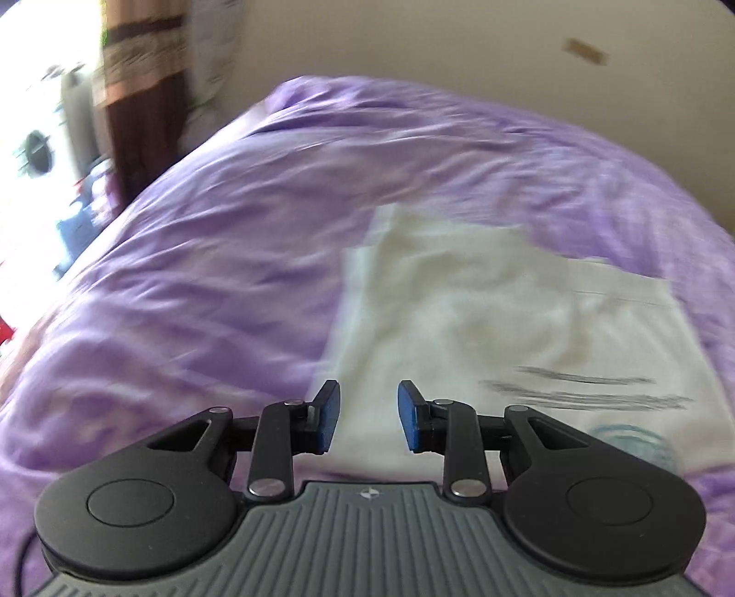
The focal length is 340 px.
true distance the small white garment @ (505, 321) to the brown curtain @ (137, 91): 1.51 m.
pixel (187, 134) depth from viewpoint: 1.43 m.
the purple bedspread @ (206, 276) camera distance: 0.28 m.
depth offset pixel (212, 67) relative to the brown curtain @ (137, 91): 0.39 m.
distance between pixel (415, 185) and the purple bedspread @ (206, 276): 0.31 m.
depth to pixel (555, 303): 0.34 m.
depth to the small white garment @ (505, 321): 0.31 m.
